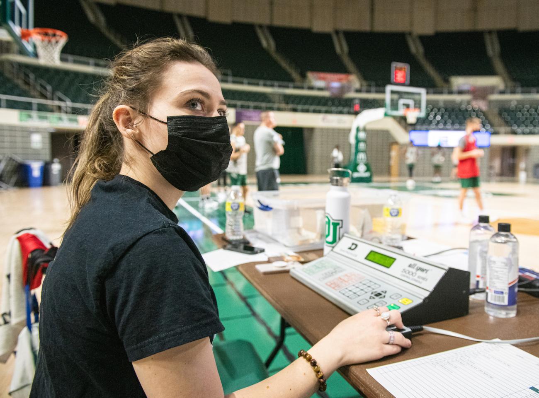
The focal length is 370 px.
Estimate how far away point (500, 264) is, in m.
0.90
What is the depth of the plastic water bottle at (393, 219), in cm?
172.7
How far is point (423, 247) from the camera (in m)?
1.66
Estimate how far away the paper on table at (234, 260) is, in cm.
143.3
